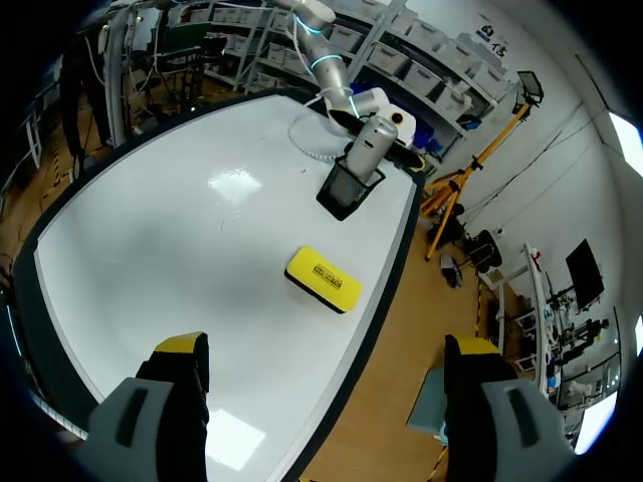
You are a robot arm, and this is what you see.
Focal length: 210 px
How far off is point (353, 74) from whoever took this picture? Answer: 146.0 centimetres.
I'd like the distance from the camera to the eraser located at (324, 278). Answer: 29.4 centimetres.
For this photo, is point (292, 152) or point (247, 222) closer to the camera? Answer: Point (247, 222).
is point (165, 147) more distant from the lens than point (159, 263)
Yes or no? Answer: Yes.
